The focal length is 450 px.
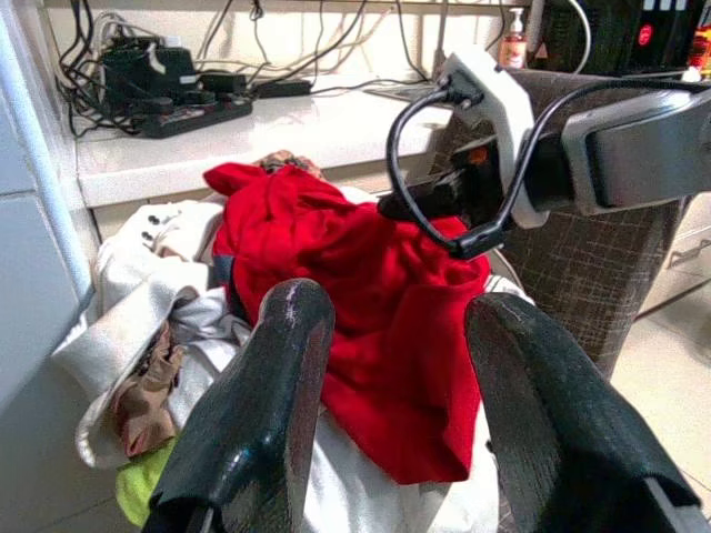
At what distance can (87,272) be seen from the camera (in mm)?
316

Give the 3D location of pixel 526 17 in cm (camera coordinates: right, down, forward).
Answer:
(43.0, -65.9, 112.8)

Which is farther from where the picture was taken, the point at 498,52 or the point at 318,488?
the point at 498,52

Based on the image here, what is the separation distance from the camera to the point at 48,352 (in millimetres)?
315

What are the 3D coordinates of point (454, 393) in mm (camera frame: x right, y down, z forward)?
(63, 77, 290)

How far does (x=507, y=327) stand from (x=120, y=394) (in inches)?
10.33

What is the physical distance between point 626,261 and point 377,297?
315 millimetres

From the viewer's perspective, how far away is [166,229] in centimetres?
37.5

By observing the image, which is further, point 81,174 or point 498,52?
point 498,52

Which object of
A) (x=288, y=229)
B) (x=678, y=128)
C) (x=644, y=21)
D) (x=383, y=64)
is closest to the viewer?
(x=678, y=128)

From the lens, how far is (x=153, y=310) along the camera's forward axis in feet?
0.930

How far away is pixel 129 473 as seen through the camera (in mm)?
274

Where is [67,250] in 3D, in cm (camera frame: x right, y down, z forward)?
(-19.3, -1.6, 29.7)

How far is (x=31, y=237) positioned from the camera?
0.278 meters

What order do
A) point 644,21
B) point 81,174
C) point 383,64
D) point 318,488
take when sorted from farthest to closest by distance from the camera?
point 383,64, point 644,21, point 81,174, point 318,488

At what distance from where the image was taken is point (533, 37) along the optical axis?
1.076 meters

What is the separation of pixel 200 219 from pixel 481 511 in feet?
1.052

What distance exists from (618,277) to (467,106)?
0.337 m

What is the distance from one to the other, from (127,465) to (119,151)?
44.7 cm

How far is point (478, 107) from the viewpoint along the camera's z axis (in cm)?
25.5

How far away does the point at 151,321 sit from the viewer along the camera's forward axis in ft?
0.925

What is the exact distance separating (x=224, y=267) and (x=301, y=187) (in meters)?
0.118

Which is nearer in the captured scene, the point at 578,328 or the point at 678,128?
the point at 678,128
